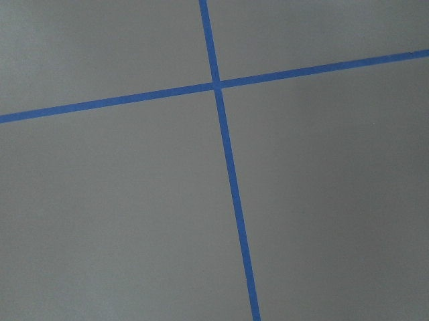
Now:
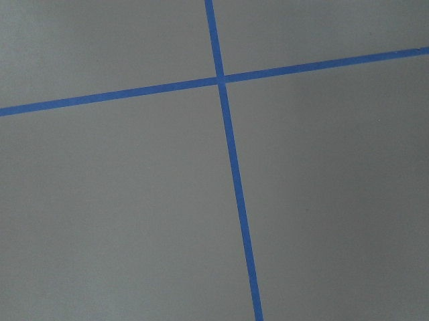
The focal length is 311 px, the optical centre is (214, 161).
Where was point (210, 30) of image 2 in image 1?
[206, 36]
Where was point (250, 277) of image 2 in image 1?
[247, 280]
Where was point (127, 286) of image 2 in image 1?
[125, 290]
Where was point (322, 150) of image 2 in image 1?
[318, 154]
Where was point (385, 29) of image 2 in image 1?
[379, 34]
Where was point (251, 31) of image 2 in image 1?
[246, 37]
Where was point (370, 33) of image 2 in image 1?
[364, 38]
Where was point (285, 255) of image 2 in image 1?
[282, 257]
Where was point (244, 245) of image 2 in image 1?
[241, 248]
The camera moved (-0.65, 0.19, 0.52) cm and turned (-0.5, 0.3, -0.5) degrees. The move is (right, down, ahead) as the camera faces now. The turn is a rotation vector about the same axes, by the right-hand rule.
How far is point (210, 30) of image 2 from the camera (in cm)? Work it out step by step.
Match in image 1: (206, 36)
Lens distortion: small
Corrected for the turn = (206, 36) rotated by (0.5, -0.3, 0.5) degrees = (205, 33)
Disparity in x = 205 - 210 = -5 px, too small to triangulate
Estimated depth ≈ 40.7 cm
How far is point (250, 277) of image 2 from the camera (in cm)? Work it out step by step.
Match in image 1: (247, 280)
Lens distortion: small
Corrected for the turn = (247, 280) rotated by (0.5, -0.3, 0.5) degrees = (244, 277)
Disparity in x = 244 - 250 = -6 px, too small to triangulate
Estimated depth ≈ 40.4 cm
